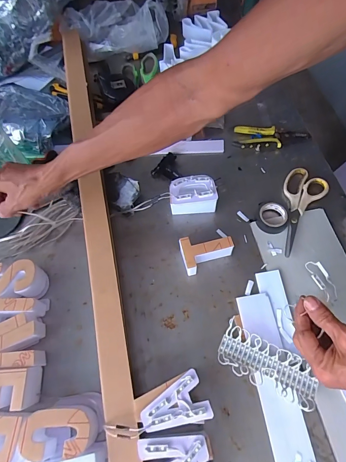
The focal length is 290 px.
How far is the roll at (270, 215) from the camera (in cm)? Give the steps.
Edges: (256, 220), (288, 220)
Actual span ~ 5.8 cm
Span in the image = 288 - 256 = 32 px
Distance = focal length * actual span / span in the image = 290 * 5.8 / 32 = 52.6 cm
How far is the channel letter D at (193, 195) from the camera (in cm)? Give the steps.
Edges: (169, 195), (218, 195)
Actual span ~ 9.1 cm
Span in the image = 218 - 169 = 49 px
Distance = focal length * actual span / span in the image = 290 * 9.1 / 49 = 53.9 cm
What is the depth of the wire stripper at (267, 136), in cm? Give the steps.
Edges: (233, 134), (310, 136)
Actual span ~ 16.5 cm
Span in the image = sqrt((310 - 233)**2 + (136 - 134)**2) = 77 px
Distance = focal length * actual span / span in the image = 290 * 16.5 / 77 = 62.1 cm
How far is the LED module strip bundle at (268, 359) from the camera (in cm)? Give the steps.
Edges: (221, 339), (316, 394)
Actual span ~ 15.5 cm
Span in the image = sqrt((316 - 221)**2 + (394 - 339)**2) = 110 px
Distance = focal length * actual span / span in the image = 290 * 15.5 / 110 = 40.9 cm
